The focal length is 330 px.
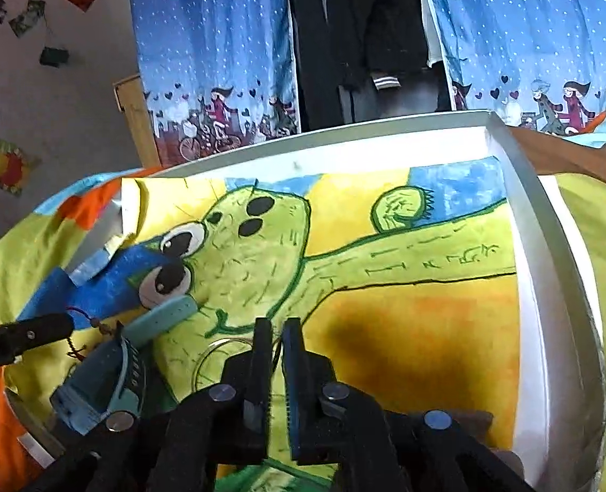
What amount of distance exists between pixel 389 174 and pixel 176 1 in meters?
1.08

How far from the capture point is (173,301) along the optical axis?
18.5cm

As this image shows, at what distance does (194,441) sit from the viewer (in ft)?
0.19

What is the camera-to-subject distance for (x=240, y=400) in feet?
0.25

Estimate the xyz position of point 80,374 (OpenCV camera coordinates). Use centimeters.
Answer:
(-12.5, 7.4, 14.5)

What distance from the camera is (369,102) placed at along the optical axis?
2.982ft

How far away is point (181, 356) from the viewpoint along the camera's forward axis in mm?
177

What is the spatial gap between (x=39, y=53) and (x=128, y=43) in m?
0.74

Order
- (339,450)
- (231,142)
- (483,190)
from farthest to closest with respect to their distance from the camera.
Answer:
(231,142)
(483,190)
(339,450)

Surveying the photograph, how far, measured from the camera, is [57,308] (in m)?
0.23

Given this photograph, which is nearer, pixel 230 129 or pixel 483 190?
pixel 483 190

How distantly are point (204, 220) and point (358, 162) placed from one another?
13.4 centimetres

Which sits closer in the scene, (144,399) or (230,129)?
(144,399)

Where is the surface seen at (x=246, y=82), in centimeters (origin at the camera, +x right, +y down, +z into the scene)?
(-16.0, -48.2, 87.0)

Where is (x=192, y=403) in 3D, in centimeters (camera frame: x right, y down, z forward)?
(-2.7, 3.9, 7.2)

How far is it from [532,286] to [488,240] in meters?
0.04

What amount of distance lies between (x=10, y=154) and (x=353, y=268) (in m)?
2.10

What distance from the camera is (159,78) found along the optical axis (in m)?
0.97

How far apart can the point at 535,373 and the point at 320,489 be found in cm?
10.0

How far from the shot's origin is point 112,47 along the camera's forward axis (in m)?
1.74

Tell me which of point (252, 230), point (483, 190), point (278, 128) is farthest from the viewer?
point (278, 128)

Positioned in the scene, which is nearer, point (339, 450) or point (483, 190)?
point (339, 450)

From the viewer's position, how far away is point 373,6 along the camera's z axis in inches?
26.62
